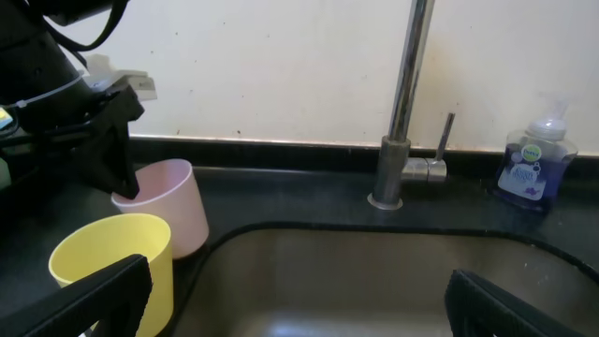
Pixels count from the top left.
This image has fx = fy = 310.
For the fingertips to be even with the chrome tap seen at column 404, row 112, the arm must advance 0.283 metres.
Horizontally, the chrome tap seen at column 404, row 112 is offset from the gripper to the right.
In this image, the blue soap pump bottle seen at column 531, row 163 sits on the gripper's right.
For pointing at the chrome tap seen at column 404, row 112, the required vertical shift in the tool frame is down.
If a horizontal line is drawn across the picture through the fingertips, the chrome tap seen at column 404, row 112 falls above it.
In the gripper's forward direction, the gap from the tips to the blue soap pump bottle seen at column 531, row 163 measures 0.300 metres.
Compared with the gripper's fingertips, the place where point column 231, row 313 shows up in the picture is lower.
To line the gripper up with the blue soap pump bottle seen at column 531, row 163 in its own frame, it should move 0.310 metres to the right and 0.112 metres down.
